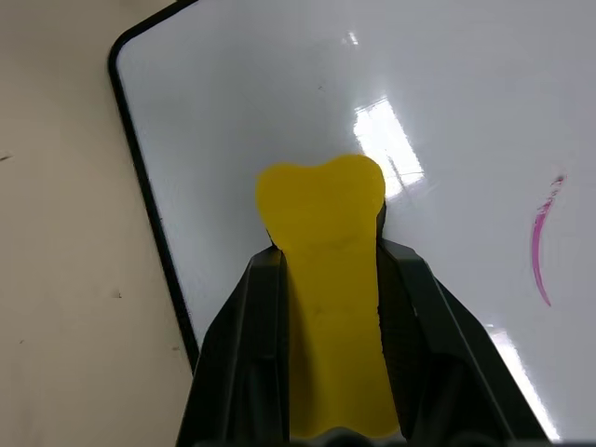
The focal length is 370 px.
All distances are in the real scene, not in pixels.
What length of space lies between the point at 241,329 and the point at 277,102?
8.4 cm

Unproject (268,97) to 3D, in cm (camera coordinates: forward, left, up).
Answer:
(12.5, 0.8, 4.3)

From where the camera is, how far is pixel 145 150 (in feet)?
0.432

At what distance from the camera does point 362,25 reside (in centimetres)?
11.9

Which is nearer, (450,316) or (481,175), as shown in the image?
(450,316)

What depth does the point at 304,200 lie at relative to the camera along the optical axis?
93 mm

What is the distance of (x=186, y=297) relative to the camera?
0.121 metres

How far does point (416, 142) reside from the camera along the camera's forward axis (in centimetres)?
11.3

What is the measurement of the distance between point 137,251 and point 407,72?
106 millimetres

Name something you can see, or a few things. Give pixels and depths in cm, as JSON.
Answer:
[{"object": "curved stroke", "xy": [536, 242], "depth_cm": 10.1}]

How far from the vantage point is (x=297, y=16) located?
0.125m

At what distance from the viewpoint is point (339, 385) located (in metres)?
0.084

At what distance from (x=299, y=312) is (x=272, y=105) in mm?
72

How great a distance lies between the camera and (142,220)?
12.9cm

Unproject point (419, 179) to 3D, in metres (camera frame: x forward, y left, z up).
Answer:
(0.112, -0.038, 0.013)

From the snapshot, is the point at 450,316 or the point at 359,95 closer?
the point at 450,316

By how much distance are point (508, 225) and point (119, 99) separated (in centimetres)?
14.1

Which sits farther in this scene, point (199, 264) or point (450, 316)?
point (199, 264)
